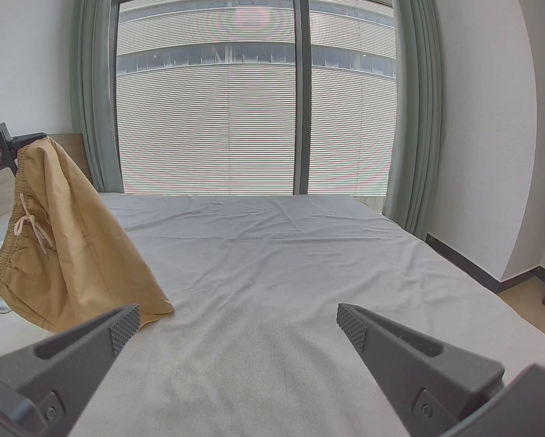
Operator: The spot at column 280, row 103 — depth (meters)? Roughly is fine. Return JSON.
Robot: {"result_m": 1.4}
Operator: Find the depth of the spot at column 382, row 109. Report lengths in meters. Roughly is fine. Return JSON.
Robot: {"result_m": 1.4}
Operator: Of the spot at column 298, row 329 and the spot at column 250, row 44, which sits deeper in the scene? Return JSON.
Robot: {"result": "spot at column 250, row 44"}
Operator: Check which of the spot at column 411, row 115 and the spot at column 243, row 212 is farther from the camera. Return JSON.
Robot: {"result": "spot at column 411, row 115"}
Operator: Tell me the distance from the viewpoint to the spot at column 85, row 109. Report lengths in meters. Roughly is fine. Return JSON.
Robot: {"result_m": 1.0}
